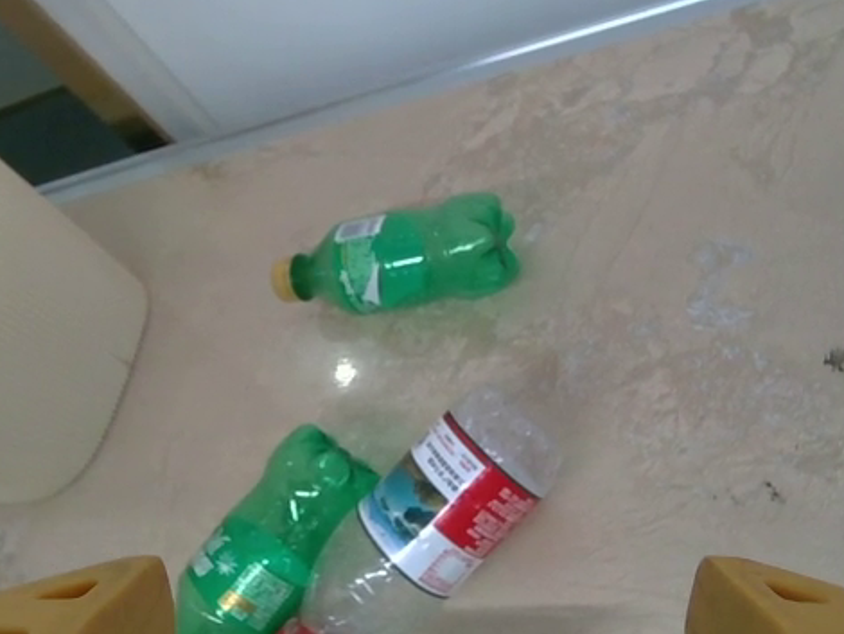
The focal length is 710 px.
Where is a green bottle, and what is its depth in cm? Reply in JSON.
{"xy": [412, 257], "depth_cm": 41.2}
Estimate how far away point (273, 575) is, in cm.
35.2
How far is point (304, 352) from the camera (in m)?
0.482
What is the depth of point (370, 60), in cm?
66.2
